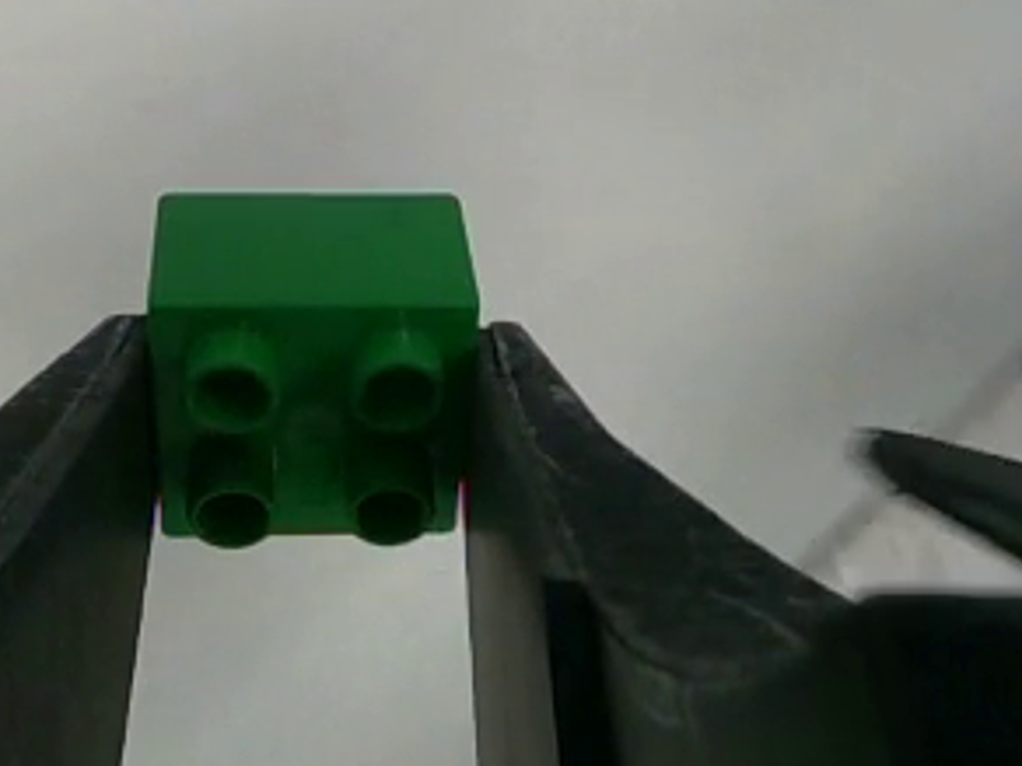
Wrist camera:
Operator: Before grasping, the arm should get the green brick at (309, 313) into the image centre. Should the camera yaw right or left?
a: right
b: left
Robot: b
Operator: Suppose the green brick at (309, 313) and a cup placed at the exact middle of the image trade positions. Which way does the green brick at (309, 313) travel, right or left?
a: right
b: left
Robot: a
